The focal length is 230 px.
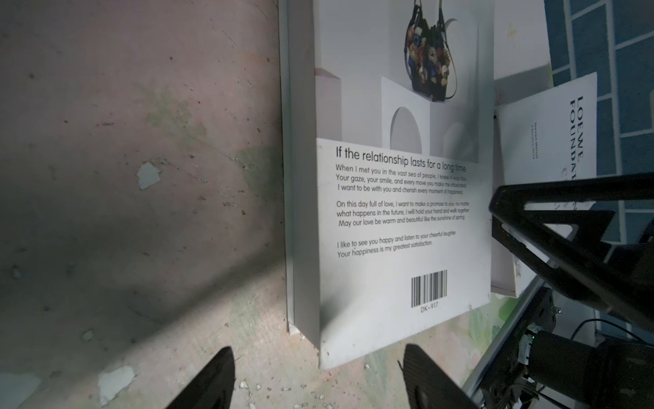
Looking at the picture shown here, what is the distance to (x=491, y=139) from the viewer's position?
188mm

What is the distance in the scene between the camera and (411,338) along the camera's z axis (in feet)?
0.694

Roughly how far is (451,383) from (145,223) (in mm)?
141

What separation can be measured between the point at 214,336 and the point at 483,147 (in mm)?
228

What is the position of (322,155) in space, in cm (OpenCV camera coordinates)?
(0.2, -3.0, 10.8)

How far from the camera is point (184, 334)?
122mm

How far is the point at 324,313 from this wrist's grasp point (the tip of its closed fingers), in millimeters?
21

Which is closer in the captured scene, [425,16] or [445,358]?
[425,16]

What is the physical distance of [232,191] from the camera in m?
0.132

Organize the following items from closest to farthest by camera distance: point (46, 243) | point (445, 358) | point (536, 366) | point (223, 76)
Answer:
point (46, 243) → point (223, 76) → point (445, 358) → point (536, 366)

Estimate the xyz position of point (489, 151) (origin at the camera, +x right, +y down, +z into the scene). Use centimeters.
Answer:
(14.1, -5.5, 18.7)

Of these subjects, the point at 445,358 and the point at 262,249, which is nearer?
the point at 262,249

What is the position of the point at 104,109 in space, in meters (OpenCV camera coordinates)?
(-0.097, -0.049, 0.105)

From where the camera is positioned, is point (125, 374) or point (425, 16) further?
point (425, 16)

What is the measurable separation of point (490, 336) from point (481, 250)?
17.2cm

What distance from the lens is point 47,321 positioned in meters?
0.098

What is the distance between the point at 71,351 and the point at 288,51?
7.11 inches

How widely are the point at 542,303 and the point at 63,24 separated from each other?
54.0cm

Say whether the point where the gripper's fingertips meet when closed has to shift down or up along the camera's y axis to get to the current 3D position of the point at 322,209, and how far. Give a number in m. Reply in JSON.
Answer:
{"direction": "up", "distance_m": 0.057}

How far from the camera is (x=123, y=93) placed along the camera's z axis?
0.107m

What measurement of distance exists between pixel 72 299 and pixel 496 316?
1.295 ft

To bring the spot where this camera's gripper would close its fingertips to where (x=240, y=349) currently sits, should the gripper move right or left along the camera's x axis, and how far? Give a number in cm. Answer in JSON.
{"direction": "left", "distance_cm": 4.5}

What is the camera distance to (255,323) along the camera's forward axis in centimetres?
14.1

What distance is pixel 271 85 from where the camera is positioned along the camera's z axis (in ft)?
0.462

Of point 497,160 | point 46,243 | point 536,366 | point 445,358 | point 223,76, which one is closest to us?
point 46,243

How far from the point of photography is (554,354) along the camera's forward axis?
0.275 metres

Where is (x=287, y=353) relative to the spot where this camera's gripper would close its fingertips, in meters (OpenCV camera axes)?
(-0.019, 0.029, 0.058)
